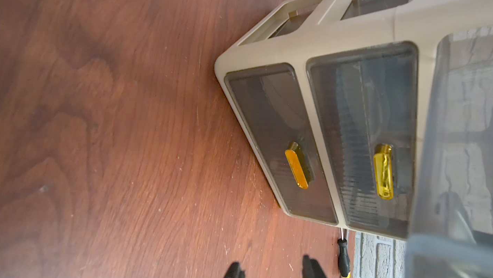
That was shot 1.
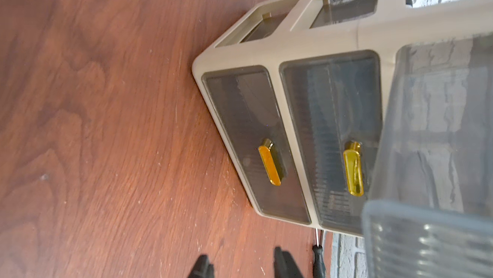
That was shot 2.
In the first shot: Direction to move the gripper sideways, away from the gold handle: left.
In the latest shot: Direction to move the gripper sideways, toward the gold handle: right.
